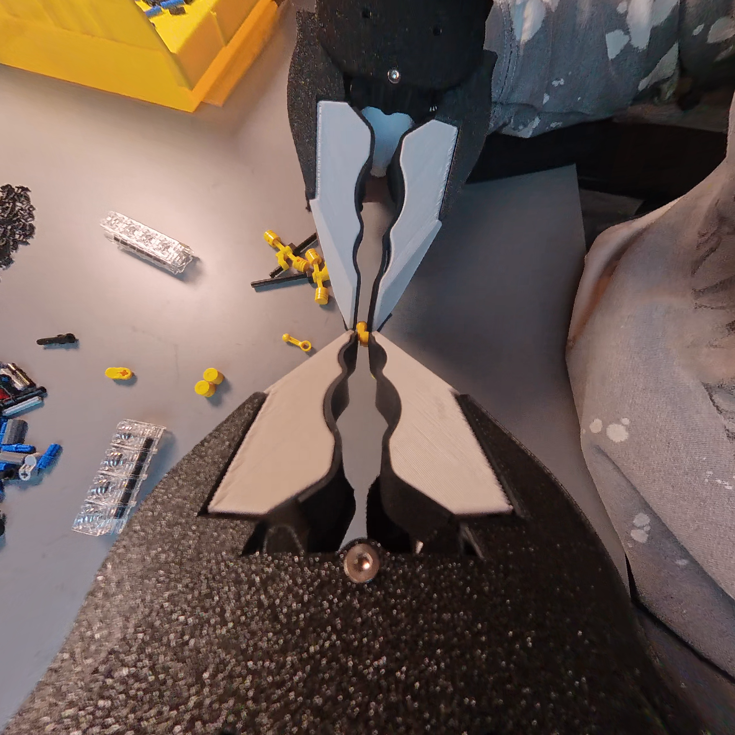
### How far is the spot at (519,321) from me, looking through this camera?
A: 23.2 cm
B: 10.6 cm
A

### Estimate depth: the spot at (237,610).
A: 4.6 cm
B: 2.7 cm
A

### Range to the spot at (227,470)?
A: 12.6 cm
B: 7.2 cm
B

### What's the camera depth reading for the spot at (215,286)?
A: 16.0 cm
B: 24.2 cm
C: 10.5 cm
B

